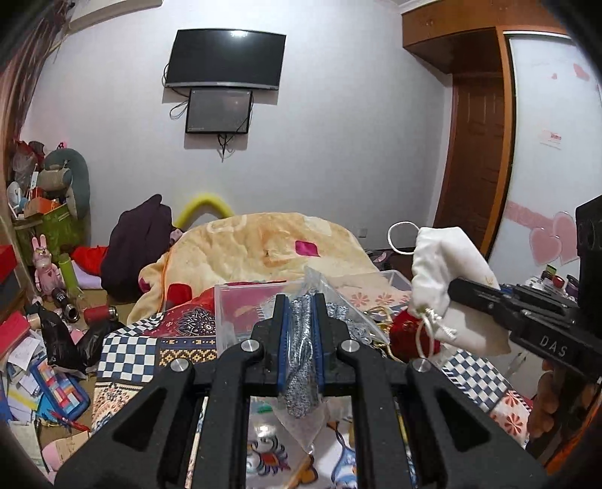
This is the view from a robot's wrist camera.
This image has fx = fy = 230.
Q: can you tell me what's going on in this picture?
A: a black gripper is holding something shiny and silvery in a cluttered bedroom, with a bed behind it and screens on the wall.
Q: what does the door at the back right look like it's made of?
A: brown wood
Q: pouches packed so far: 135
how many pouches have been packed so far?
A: 135 pouches
Q: how far between the point at (488, 200) and the yellow blanket at (263, 245)
(Unit: centimeters) Format: JSON
A: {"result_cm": 190.0}
Q: Distance between the patterned quilt at (128, 350) and the dark garment at (139, 248) please
(Unit: centimeters) Format: JSON
A: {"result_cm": 54.1}
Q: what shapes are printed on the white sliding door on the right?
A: pink hearts
